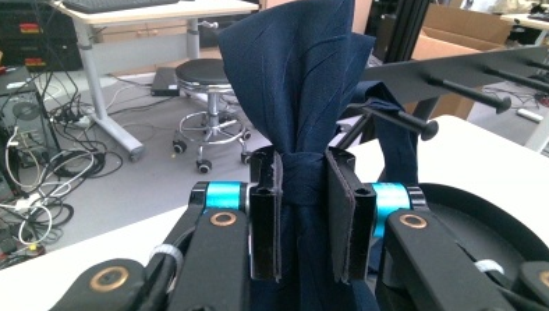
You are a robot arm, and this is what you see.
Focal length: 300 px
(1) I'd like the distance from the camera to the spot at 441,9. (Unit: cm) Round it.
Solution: 202
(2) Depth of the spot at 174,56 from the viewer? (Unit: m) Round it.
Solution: 1.75
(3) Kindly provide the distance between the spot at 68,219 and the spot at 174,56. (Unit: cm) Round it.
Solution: 105
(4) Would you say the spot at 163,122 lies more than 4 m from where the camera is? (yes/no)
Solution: No.
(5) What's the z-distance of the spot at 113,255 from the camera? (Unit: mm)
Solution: 284
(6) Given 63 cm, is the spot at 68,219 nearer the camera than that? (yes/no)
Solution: No.
